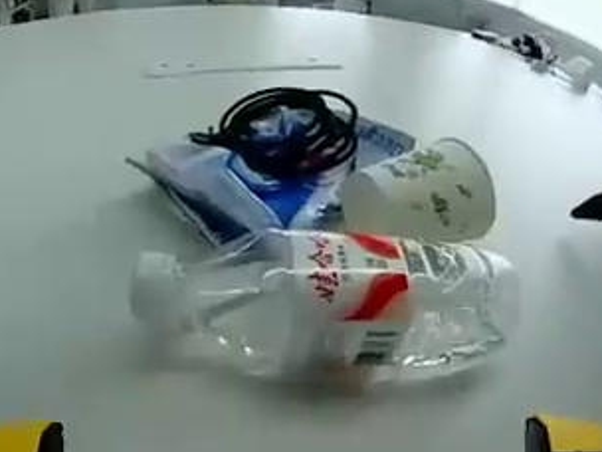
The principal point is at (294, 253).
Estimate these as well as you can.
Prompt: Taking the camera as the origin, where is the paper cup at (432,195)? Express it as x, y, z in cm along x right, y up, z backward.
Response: (8.0, 2.7, -23.1)

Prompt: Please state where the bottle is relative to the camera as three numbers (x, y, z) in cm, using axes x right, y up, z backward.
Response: (0.6, -2.4, -15.7)

